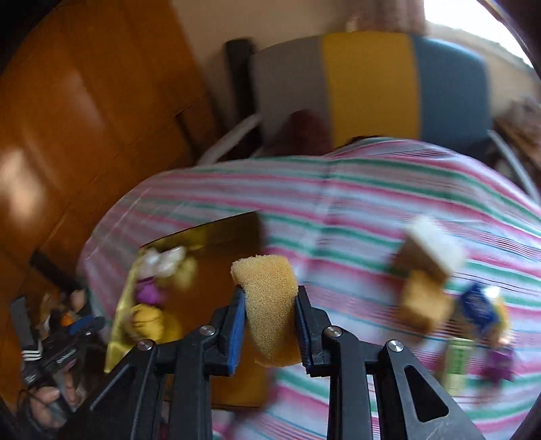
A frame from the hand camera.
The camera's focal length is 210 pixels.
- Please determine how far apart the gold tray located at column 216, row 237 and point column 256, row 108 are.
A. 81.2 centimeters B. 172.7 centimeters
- A. 81.2 centimeters
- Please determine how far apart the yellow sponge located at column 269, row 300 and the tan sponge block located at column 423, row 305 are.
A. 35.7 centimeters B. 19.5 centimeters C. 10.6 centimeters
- B. 19.5 centimeters
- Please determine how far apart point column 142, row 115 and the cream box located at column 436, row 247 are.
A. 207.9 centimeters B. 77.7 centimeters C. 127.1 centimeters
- C. 127.1 centimeters
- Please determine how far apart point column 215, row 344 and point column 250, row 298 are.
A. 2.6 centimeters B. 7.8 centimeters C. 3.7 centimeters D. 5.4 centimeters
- C. 3.7 centimeters
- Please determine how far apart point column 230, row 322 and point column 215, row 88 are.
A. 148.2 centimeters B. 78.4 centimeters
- A. 148.2 centimeters
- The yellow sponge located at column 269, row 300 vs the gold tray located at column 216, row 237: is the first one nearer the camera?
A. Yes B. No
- A. Yes
